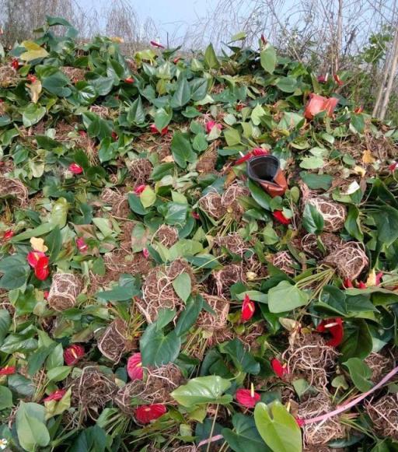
The discarded flower pot seen at (267, 174) — depth? Answer: About 1.58m
Would you say the exposed root ball seen at (150, 388) lies more than 0.5m from where the camera is? Reply YES or NO. Answer: YES
Give the depth of the spot at (395, 383) relative to the camera. Answer: About 1.23m
Quick one: depth of the red petal seen at (149, 412)? Answer: About 1.23m
Estimate the camera's range to the spot at (319, 359). Answer: About 1.29m
